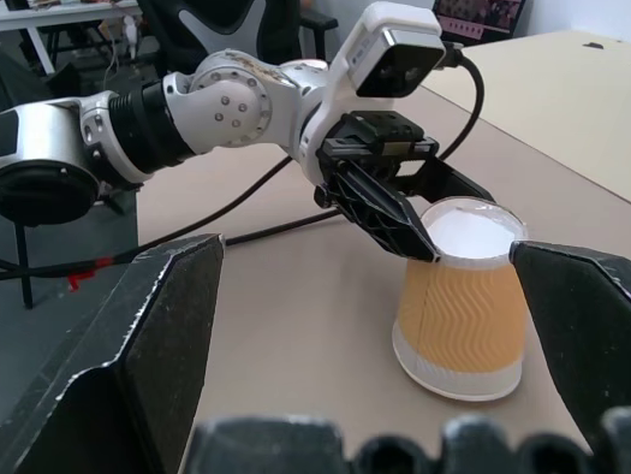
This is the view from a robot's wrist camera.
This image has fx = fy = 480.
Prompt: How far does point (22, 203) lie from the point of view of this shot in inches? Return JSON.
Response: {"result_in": 11.9}

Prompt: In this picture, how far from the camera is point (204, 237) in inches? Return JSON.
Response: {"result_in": 3.8}

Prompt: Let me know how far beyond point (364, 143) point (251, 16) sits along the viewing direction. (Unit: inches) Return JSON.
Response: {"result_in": 43.4}

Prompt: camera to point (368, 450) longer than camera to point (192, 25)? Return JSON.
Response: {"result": false}

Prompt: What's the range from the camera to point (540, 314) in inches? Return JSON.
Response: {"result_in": 3.6}

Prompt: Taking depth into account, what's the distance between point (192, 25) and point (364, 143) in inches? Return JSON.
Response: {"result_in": 50.9}

